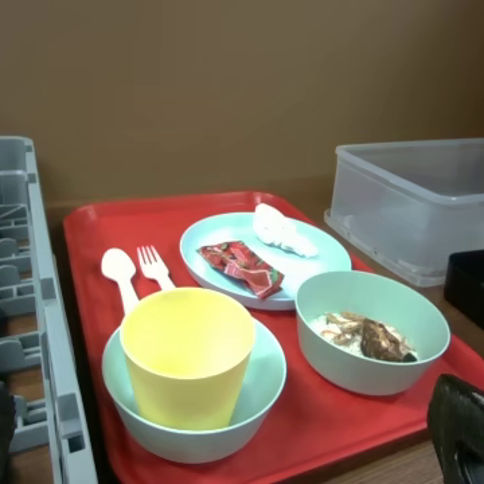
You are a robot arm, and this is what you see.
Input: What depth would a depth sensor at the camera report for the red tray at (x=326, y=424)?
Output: 30.4 centimeters
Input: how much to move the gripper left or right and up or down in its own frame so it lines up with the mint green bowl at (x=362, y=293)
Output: 12.9 centimeters right / 14.5 centimeters down
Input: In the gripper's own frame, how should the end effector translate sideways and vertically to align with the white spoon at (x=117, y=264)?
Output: 10.5 centimeters left / 14.2 centimeters down
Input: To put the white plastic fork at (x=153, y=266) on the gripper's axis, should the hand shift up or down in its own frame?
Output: down
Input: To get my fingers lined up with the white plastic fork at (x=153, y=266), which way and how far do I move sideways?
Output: 6.9 centimeters left
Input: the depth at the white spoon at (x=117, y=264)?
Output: 44.3 centimeters
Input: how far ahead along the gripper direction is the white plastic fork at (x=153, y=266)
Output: 32.1 centimeters
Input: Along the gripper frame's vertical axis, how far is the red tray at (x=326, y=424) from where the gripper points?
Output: 17.5 centimeters down
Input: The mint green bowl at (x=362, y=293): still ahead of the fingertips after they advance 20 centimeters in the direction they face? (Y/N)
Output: Y
